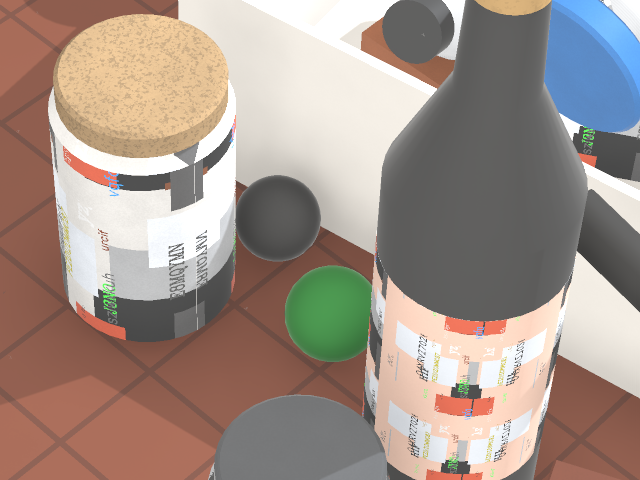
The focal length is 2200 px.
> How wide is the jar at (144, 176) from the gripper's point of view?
7.7 cm
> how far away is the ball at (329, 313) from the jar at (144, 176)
11.1 cm
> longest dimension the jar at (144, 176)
15.0 cm
